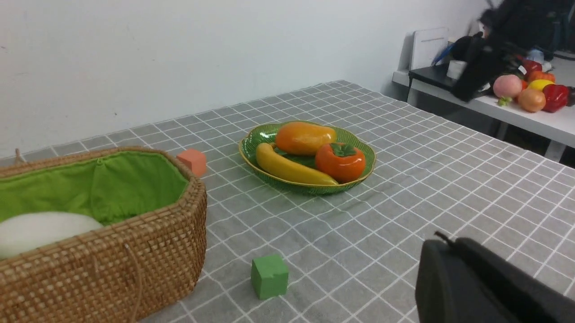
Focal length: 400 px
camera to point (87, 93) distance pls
76.3 cm
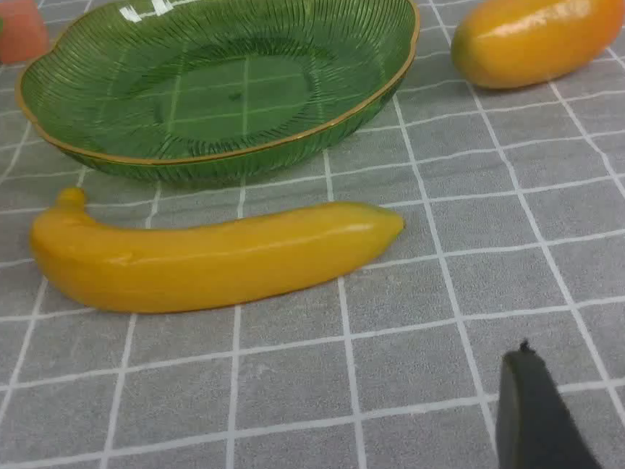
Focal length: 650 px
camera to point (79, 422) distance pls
26.8 cm
